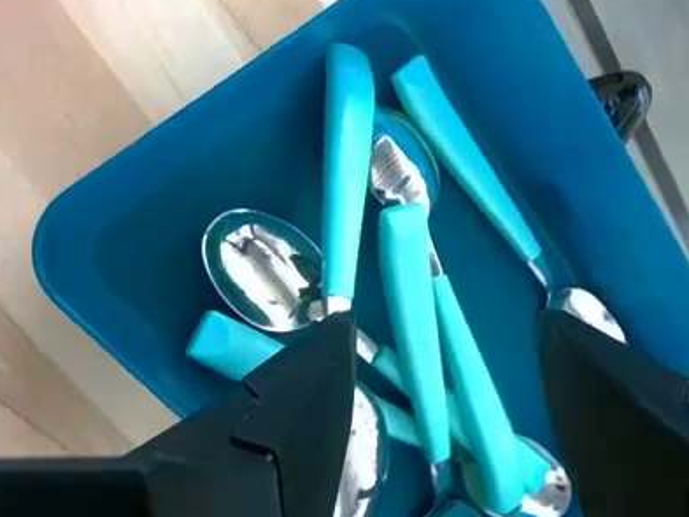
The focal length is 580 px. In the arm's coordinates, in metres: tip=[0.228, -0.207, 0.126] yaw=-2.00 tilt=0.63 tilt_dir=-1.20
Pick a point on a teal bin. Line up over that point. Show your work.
Teal bin: at (113, 232)
Where the gripper would land: (296, 315)
Error right in the picture ≈ -0.062 m
Error up in the picture ≈ 0.030 m
Picture right, in the arm's axes = (cos(yaw), sin(yaw)) = (cos(-2.00), sin(-2.00)) = (-0.416, -0.909)
Picture up, in the arm's axes = (-sin(yaw), cos(yaw)) = (0.909, -0.416)
Move = error right × picture right + error up × picture up = -0.062 × (-0.416, -0.909) + 0.030 × (0.909, -0.416) = (0.053, 0.044) m
Goal = tip + move = (0.228, -0.207) + (0.053, 0.044) = (0.281, -0.163) m
Distance to move = √(0.053² + 0.044²) = 0.069 m
Lined up already (within 0.02 m)? 0.069 ≥ 0.02, so no
